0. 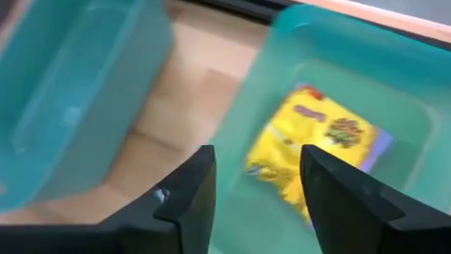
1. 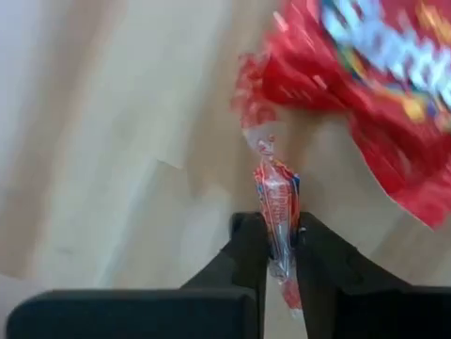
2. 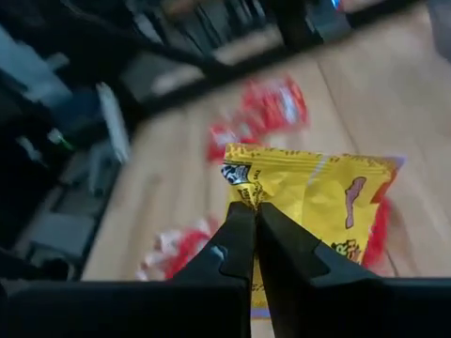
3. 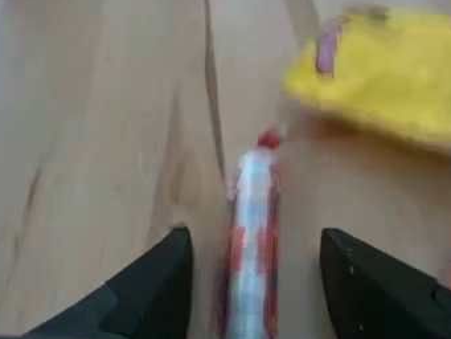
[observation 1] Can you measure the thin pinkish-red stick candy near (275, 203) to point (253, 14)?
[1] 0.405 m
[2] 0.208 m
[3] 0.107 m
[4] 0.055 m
4
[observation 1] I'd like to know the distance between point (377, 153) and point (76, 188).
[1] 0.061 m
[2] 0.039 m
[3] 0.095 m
3
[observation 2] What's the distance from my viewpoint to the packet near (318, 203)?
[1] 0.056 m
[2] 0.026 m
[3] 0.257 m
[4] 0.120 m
4
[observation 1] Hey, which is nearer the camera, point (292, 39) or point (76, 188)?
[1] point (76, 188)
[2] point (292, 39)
2
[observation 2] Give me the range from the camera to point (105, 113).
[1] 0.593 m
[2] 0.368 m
1
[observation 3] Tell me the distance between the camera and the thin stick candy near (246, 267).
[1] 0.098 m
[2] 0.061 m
1
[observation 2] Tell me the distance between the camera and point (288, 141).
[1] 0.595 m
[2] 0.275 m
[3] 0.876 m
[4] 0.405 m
4
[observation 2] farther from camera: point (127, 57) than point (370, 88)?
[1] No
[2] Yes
2
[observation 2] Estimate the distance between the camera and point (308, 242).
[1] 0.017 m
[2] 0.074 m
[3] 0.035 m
2
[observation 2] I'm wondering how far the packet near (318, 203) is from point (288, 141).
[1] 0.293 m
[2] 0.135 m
1
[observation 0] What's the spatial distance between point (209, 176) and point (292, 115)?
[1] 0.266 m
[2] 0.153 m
2
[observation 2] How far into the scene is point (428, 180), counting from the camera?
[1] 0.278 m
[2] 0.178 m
1
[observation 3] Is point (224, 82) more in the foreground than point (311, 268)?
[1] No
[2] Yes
1
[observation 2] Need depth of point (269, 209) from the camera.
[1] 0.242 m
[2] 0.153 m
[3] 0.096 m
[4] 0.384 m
3
